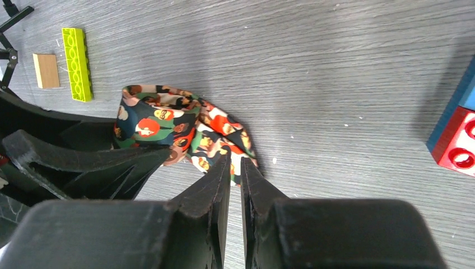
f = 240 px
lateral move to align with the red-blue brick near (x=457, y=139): right by 11.7 centimeters
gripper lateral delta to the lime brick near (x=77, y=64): left by 21.7 centimeters
